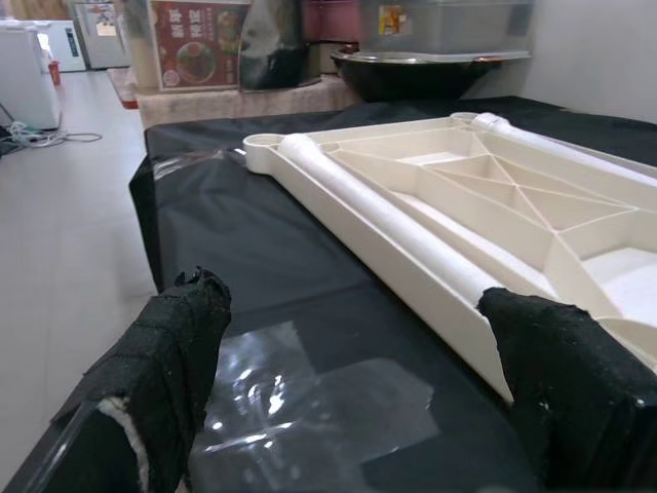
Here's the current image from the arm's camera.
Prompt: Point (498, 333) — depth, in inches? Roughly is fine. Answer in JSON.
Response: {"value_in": 4}

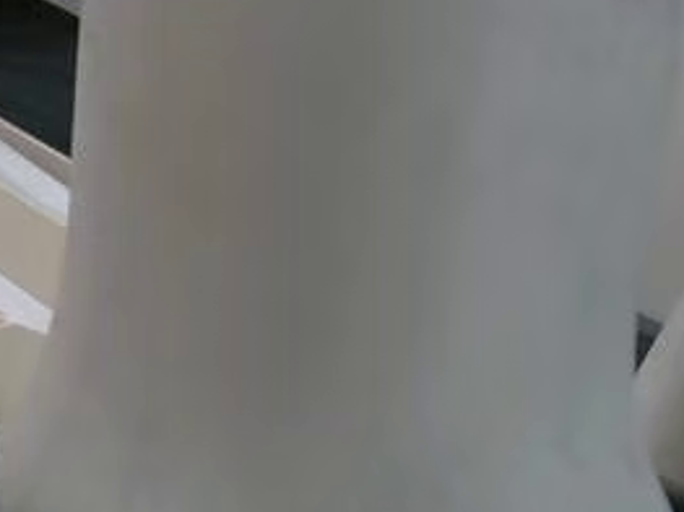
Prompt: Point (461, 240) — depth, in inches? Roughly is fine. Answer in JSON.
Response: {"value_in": 2}

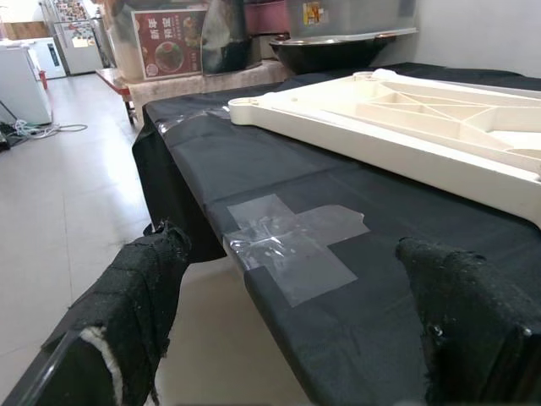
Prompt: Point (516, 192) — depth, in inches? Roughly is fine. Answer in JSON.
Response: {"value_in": 11}

